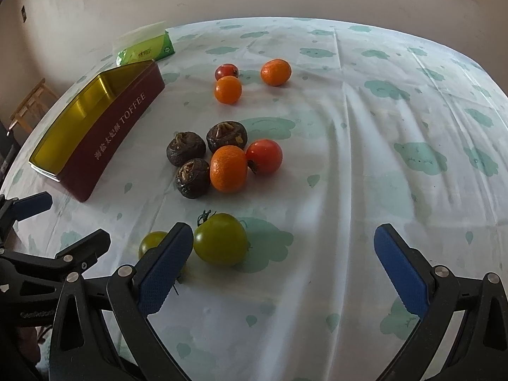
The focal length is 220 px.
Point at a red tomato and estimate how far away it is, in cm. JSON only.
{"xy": [265, 156], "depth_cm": 17.6}
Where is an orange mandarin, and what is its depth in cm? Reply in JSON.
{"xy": [228, 169], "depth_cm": 15.8}
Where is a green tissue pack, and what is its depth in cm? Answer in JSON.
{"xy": [148, 50], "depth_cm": 36.0}
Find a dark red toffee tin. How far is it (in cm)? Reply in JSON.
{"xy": [116, 131], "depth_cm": 21.6}
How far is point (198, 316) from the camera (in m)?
0.116
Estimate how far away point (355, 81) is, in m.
0.288
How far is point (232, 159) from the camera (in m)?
0.160
